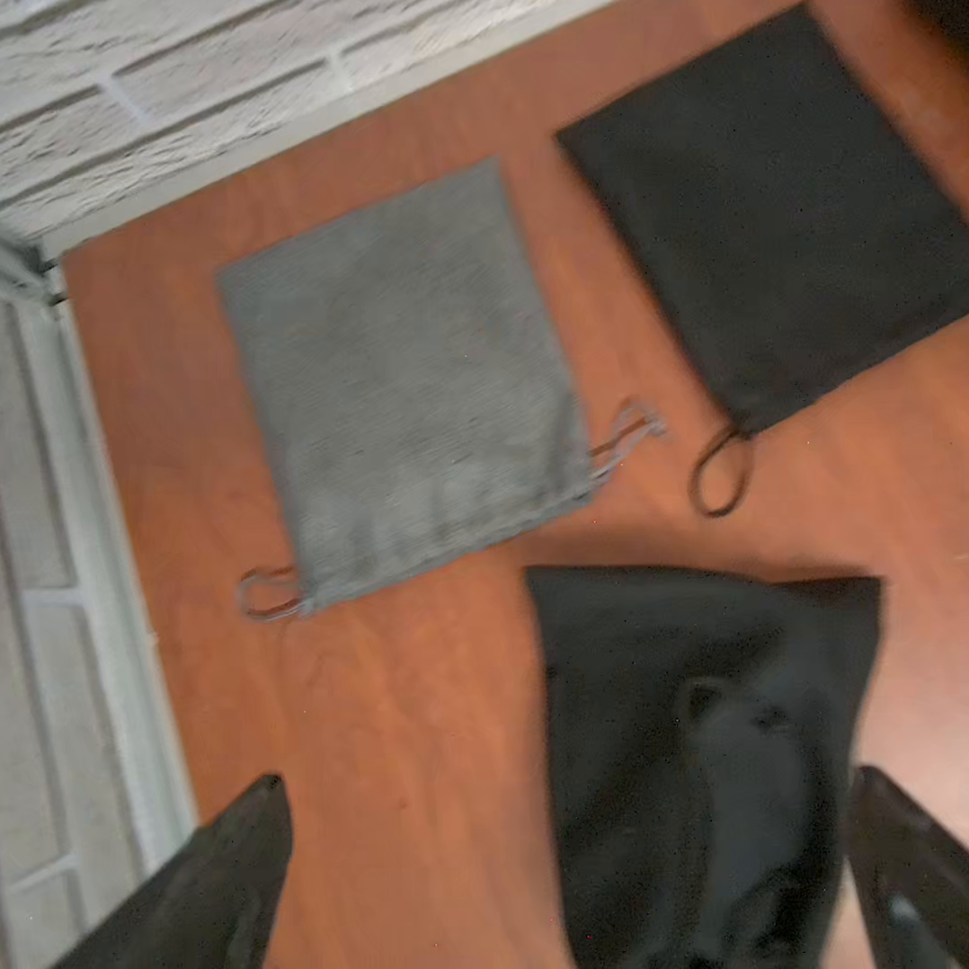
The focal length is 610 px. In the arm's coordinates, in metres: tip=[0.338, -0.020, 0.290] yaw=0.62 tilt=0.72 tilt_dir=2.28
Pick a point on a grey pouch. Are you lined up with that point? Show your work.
Grey pouch: at (409, 382)
Where the gripper would land if lowered vertically: (612, 659)
Error right in the image ≈ -0.128 m
Error up in the image ≈ 0.160 m
Image right, in the arm's axes = (cos(yaw), sin(yaw)) = (cos(0.62), sin(0.62)) = (0.814, 0.581)
Image up, in the arm's axes = (-sin(yaw), cos(yaw)) = (-0.581, 0.814)
Move = error right × image right + error up × image up = -0.128 × (0.814, 0.581) + 0.160 × (-0.581, 0.814) = (-0.197, 0.056) m
New position = tip + move = (0.338, -0.020) + (-0.197, 0.056) = (0.141, 0.036) m
Length of the move = √((-0.197)² + 0.056²) = 0.205 m
Lined up (within 0.02 m)? 0.205 ≥ 0.02, so no
